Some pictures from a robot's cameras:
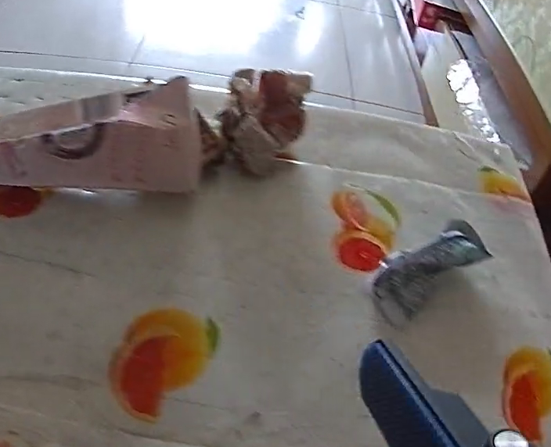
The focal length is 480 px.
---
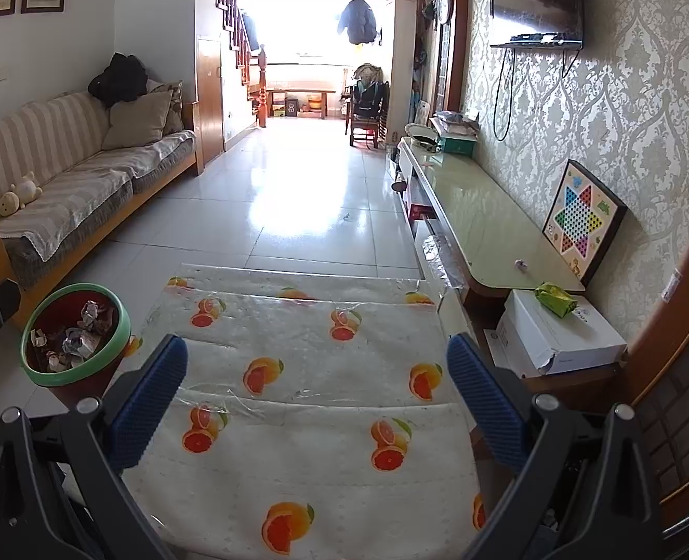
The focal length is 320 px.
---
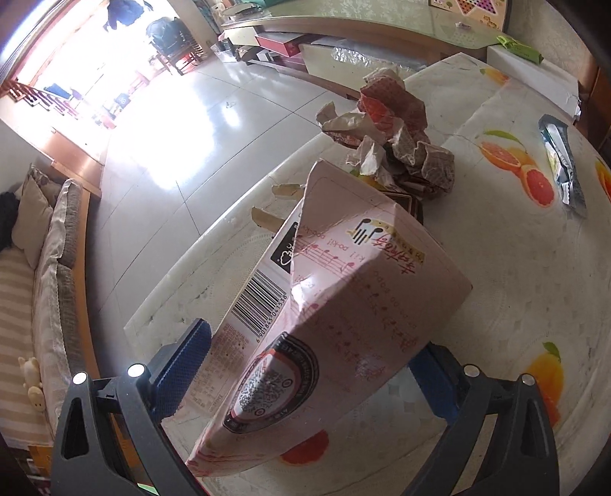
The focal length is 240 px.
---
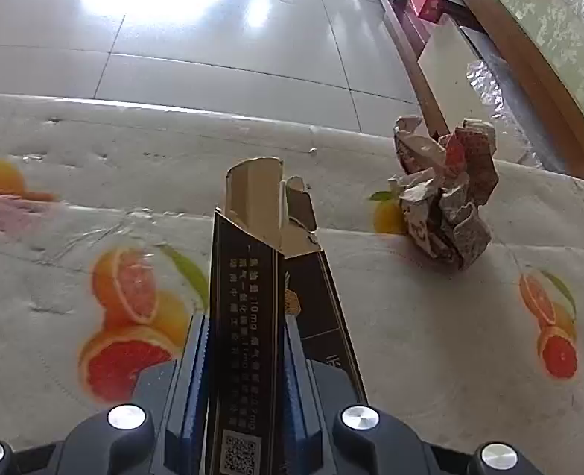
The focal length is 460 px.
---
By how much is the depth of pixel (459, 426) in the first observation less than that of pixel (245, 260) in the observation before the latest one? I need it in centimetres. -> 8.5 cm
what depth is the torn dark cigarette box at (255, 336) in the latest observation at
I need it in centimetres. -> 11.3 cm
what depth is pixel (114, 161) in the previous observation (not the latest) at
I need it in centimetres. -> 144.7 cm
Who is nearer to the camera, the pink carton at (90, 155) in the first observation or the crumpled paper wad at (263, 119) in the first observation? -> the pink carton
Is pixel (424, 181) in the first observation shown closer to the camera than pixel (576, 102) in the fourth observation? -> yes
